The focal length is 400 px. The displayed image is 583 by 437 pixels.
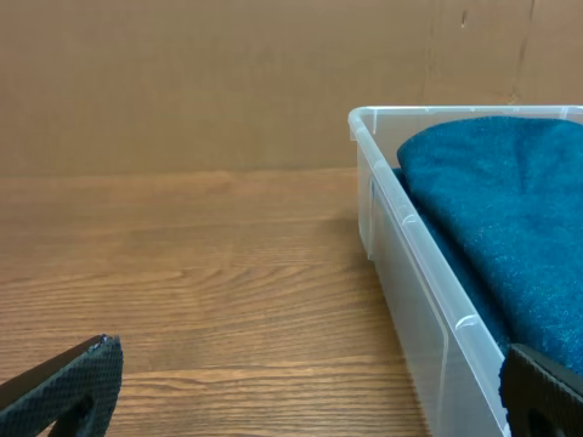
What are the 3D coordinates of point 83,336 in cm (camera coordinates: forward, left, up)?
(32.6, 16.9, -9.6)

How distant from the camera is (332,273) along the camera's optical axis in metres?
0.39

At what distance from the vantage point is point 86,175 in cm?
61.0

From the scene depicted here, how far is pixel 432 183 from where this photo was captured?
0.958 ft

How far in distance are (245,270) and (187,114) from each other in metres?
0.29

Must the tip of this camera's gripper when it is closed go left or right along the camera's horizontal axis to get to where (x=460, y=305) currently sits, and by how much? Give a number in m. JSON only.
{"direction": "right", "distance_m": 0.062}

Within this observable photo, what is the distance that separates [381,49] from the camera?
0.55 meters

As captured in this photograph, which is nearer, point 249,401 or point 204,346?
point 249,401

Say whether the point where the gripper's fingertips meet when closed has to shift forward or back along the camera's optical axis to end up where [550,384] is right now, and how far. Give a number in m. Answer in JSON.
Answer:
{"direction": "back", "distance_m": 0.022}

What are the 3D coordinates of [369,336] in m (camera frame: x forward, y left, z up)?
(0.320, -0.064, -0.097)

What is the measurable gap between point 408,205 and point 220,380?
184 mm

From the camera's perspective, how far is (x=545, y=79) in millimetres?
578

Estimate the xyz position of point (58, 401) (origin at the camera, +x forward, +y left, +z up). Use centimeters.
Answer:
(7.5, 4.3, -3.4)

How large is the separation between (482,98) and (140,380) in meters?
0.58

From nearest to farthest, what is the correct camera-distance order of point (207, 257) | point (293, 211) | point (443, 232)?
point (443, 232) → point (207, 257) → point (293, 211)

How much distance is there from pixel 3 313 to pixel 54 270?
0.204 feet

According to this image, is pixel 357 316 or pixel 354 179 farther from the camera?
pixel 354 179

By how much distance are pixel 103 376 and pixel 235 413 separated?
19.8 centimetres

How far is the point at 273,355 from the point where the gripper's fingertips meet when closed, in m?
0.22

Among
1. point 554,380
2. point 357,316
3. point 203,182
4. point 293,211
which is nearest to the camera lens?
point 554,380

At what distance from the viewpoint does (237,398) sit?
275mm

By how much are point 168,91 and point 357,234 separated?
1.099ft

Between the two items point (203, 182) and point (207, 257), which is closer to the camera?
point (207, 257)

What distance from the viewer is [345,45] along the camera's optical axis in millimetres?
543

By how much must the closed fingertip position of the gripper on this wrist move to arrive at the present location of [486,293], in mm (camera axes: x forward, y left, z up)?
(118, -105, -8)

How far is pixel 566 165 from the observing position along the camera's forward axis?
29.5 cm

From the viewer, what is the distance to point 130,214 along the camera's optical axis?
1.648ft
